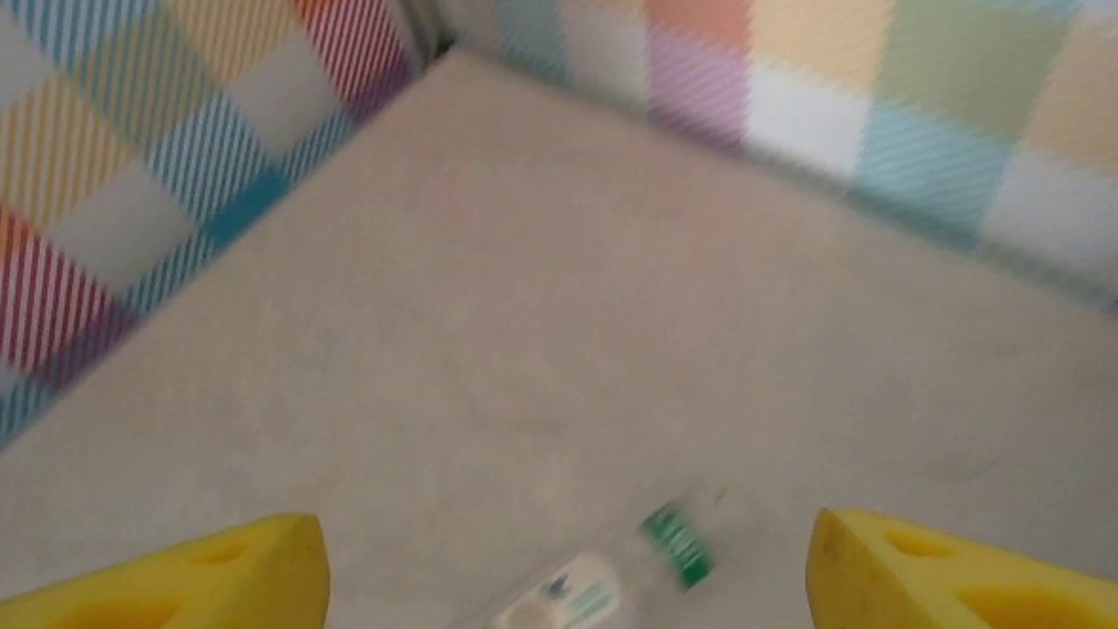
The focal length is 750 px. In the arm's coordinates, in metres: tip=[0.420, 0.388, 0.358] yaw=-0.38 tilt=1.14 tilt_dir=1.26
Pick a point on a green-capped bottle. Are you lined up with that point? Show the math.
Green-capped bottle: pixel (573, 611)
Spot straight below the gripper: below the picture
Error right in the picture ≈ -0.035 m
Error up in the picture ≈ 0.061 m
Picture right, in the arm's axes = (cos(yaw), sin(yaw)) = (cos(-0.38), sin(-0.38)) = (0.929, -0.371)
Picture up, in the arm's axes = (-sin(yaw), cos(yaw)) = (0.371, 0.929)
Move = error right × picture right + error up × picture up = -0.035 × (0.929, -0.371) + 0.061 × (0.371, 0.929) = (-0.010, 0.070) m
Goal = tip + move = (0.420, 0.388) + (-0.010, 0.070) = (0.410, 0.458) m
Distance to move = √((-0.010)² + 0.070²) = 0.071 m
Lined up (within 0.02 m)? 0.071 ≥ 0.02, so no
